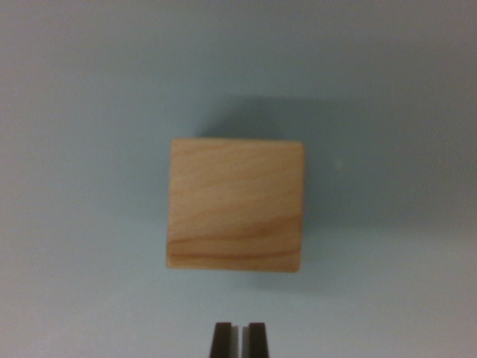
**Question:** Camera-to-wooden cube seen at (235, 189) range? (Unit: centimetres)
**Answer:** 14.8cm

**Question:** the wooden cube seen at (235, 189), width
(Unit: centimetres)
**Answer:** 4.3cm

